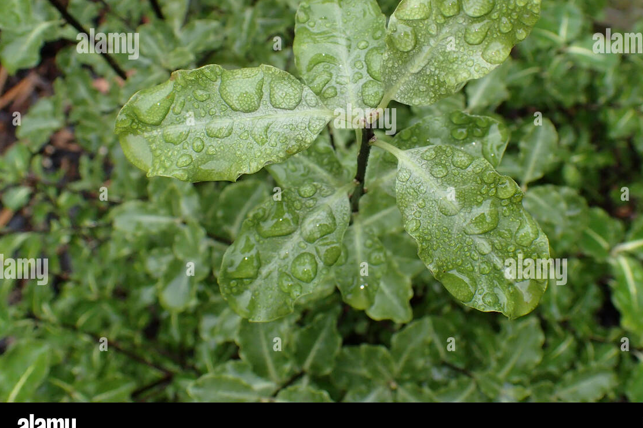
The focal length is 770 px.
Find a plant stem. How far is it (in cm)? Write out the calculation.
Location: (362, 167)
Edges: (353, 212), (369, 127)
Size in the image = √((369 - 353)² + (212 - 127)²) = 86 px
Actual size ≈ 1.9 cm
Distance = focal length × actual size / size in the image = 770 × 1.9 / 86 = 17.0 cm
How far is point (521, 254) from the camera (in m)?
0.146
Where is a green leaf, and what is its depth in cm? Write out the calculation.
Location: (219, 122)
Edges: (117, 134), (328, 110)
Size in the image = √((328 - 117)² + (134 - 110)²) = 212 px
Actual size ≈ 4.1 cm
Distance = focal length × actual size / size in the image = 770 × 4.1 / 212 = 14.9 cm
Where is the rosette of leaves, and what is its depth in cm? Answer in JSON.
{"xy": [408, 164], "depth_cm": 15.9}
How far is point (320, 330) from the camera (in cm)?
22.8
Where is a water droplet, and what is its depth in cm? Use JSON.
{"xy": [242, 88], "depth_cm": 15.2}
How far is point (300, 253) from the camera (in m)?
0.167
